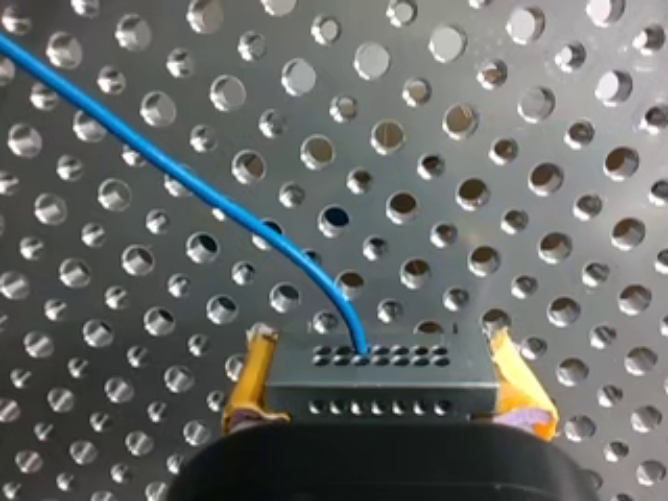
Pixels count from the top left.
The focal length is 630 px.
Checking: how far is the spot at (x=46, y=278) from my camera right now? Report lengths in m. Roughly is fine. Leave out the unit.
0.20
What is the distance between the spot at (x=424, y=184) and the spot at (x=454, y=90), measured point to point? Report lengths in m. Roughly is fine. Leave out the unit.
0.03
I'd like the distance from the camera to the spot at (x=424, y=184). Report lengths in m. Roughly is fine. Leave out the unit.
0.18
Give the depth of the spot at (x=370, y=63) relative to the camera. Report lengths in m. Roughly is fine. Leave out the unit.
0.17
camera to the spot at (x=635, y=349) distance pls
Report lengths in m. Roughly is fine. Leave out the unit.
0.19
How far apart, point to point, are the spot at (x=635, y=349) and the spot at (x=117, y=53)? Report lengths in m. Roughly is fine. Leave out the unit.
0.17
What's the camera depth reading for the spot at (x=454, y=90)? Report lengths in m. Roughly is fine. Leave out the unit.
0.17
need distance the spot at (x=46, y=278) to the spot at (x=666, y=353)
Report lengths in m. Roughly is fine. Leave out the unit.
0.19
